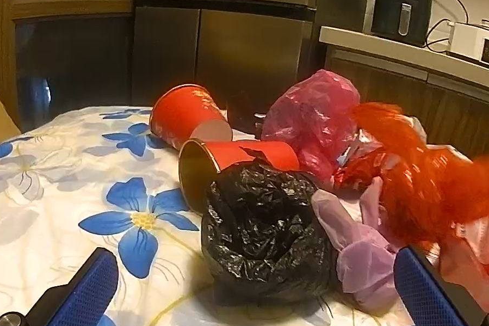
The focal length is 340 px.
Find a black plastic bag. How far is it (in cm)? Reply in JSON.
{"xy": [266, 248], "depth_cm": 16.6}
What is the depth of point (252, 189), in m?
0.175
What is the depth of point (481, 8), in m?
1.088
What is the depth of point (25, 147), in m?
0.310
